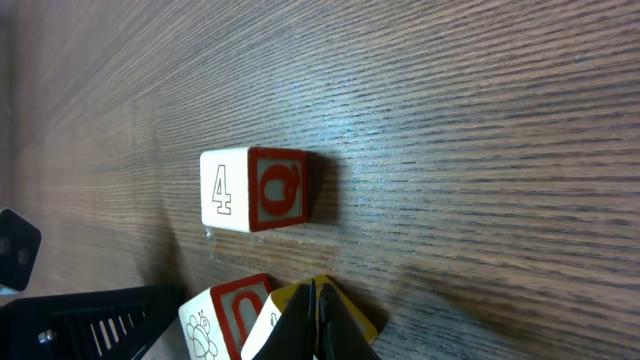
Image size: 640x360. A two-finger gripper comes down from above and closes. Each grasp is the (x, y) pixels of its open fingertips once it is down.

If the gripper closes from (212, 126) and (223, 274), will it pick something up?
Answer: No

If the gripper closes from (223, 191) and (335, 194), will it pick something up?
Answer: Yes

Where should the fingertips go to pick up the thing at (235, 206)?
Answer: [[254, 104], [279, 276]]

